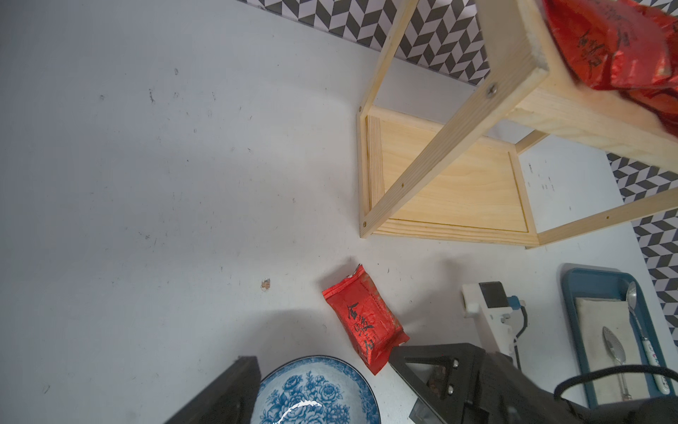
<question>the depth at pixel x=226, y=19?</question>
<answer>33.3 cm.</answer>
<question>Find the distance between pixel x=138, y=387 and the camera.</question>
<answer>19.9 cm.</answer>
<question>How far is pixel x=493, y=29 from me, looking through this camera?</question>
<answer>Roughly 12.0 cm from the viewpoint.</answer>
